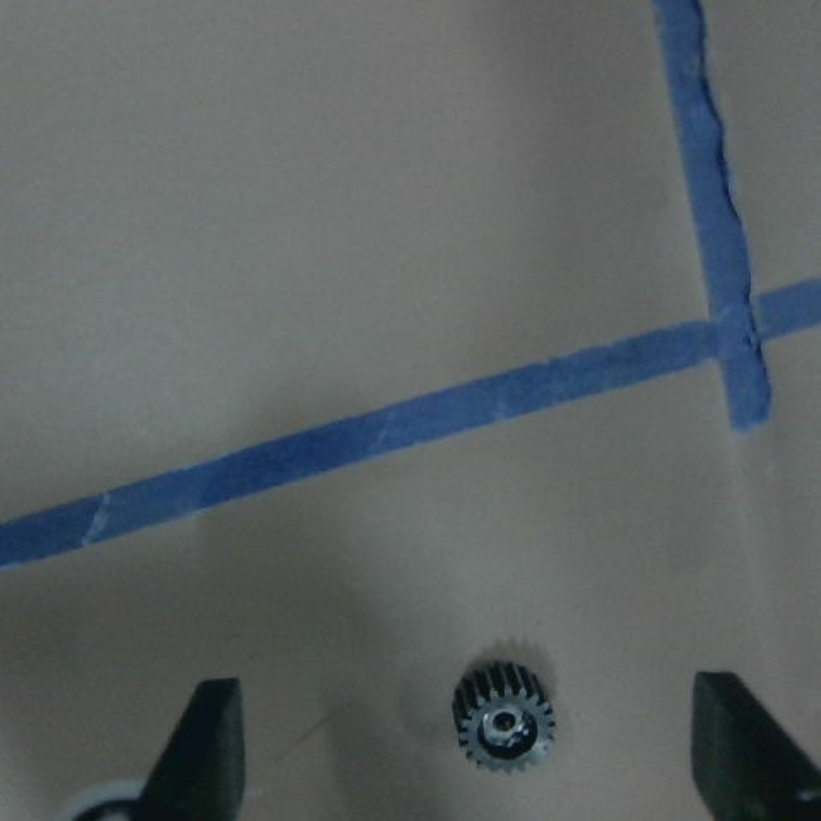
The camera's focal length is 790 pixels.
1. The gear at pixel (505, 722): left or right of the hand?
Hmm, right.
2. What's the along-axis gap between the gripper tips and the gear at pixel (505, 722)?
16 millimeters.
